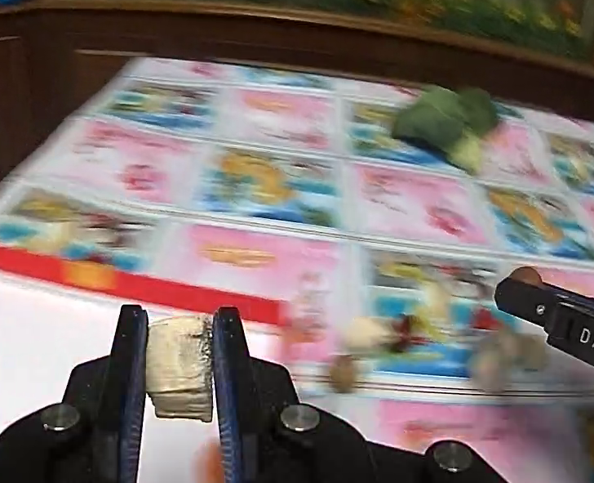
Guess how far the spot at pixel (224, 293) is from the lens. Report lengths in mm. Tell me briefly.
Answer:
301 mm, roughly.
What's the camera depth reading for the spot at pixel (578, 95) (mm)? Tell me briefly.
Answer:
1346 mm, roughly.
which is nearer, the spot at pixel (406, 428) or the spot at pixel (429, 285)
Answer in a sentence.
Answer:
It's the spot at pixel (406, 428).
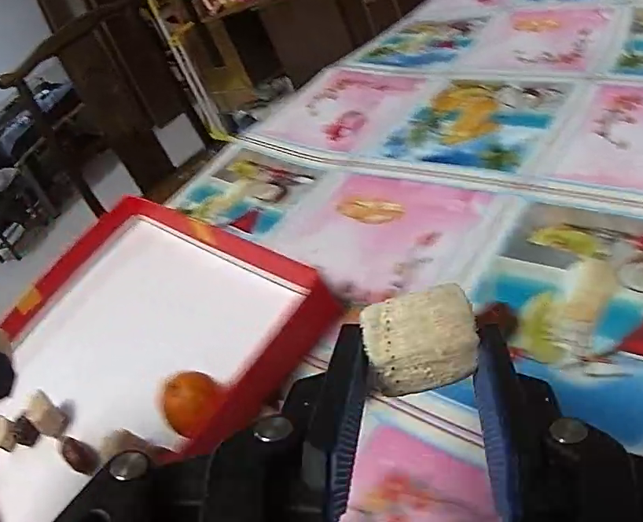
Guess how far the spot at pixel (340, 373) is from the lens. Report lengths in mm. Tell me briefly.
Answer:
100 mm, roughly.
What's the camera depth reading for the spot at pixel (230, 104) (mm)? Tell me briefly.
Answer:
2076 mm, roughly.
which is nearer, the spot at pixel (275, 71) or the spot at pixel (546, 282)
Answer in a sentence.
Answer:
It's the spot at pixel (546, 282).
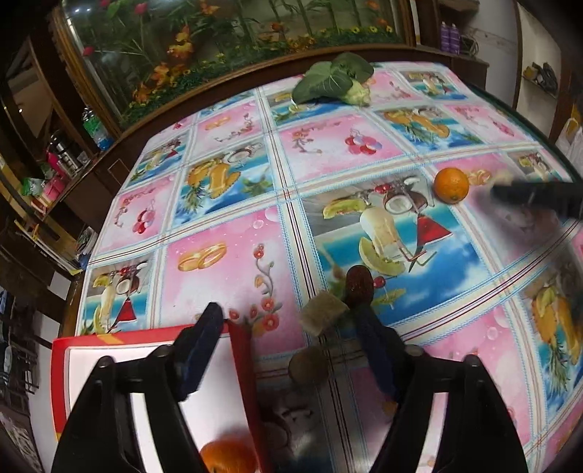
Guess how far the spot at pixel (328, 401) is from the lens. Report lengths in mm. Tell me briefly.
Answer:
108 mm, roughly.
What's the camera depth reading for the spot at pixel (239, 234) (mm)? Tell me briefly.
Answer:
196 mm, roughly.
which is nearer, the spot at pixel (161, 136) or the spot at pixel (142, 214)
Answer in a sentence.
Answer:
It's the spot at pixel (142, 214).
